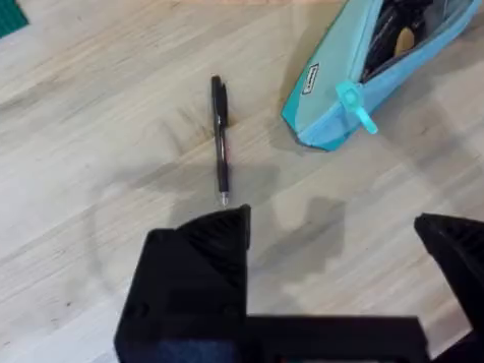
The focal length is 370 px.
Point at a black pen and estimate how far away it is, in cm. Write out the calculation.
Pixel: (219, 91)
Opposite edges: (219, 76), (222, 203)
Size in the image = √((222 - 219)² + (203 - 76)²) = 127 px
Physical size ≈ 14.0 cm
Depth = focal length × physical size / size in the image = 370 × 14.0 / 127 = 40.8 cm
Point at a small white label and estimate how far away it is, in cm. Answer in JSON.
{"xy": [311, 76], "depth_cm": 38.6}
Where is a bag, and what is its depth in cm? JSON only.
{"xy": [331, 102], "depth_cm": 34.4}
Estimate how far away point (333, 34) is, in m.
0.39
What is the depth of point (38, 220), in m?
0.38
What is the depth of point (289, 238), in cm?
42.1
